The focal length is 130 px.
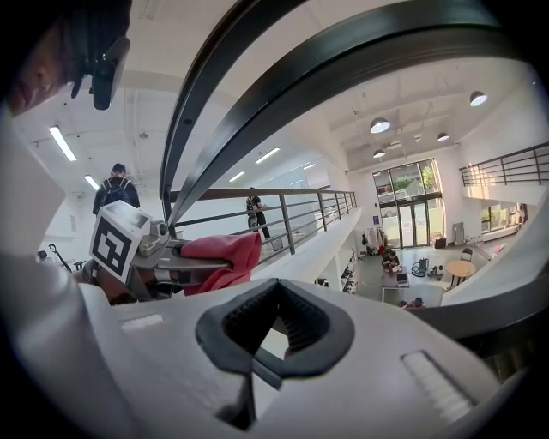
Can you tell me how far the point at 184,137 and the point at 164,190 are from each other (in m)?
0.457

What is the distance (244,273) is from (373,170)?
24.111 ft

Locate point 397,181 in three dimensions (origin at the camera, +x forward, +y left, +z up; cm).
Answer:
(484.4, -573.0, 172.3)

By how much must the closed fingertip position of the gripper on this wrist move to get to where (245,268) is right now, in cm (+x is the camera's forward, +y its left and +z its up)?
(6.9, 4.1, -2.1)

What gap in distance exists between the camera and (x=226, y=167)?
15.0 centimetres

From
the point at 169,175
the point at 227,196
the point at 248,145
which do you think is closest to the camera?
the point at 248,145

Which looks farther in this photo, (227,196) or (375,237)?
(375,237)

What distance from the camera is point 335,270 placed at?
2.353 m

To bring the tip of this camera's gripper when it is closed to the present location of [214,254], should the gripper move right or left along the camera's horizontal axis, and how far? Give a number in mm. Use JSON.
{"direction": "left", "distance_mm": 87}

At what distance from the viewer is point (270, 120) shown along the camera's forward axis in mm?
89

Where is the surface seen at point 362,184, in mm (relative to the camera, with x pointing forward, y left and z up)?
(5830, -4242, 1638)

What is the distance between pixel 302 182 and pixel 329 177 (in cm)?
105.5

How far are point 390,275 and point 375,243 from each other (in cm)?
296.4

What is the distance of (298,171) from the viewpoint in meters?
4.800

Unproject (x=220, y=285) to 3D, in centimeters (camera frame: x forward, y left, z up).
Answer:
(15.3, 7.7, -9.1)

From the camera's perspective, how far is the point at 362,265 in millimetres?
5275

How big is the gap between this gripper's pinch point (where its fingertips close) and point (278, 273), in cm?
122.6

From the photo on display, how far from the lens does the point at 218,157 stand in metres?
0.123

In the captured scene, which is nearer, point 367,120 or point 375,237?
point 367,120

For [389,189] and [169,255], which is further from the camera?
[389,189]

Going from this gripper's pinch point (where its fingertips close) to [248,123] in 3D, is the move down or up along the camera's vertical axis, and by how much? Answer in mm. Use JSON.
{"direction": "up", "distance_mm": 126}

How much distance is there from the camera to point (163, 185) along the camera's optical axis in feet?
1.589

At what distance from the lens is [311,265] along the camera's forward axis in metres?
1.499

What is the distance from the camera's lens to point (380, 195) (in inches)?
214.42

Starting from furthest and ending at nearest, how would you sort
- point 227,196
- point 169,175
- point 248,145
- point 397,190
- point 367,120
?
point 397,190
point 367,120
point 227,196
point 169,175
point 248,145

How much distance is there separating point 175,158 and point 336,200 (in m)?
3.656

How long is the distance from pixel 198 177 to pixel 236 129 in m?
0.103
